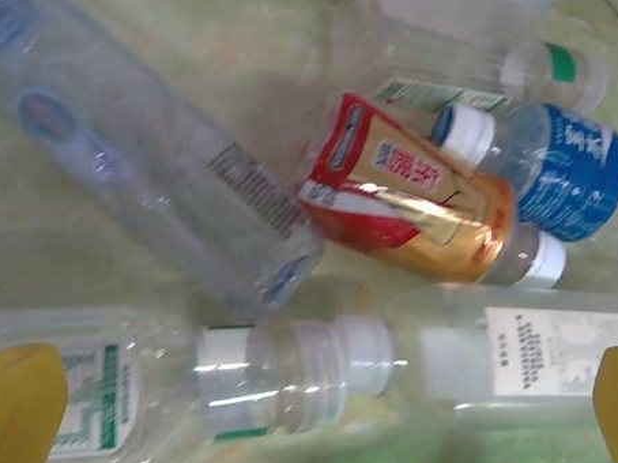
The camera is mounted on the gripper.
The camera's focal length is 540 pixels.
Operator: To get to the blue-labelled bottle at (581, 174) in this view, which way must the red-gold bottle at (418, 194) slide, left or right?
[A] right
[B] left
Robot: A
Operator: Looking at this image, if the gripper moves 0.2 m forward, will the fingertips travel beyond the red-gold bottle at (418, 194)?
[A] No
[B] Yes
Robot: B
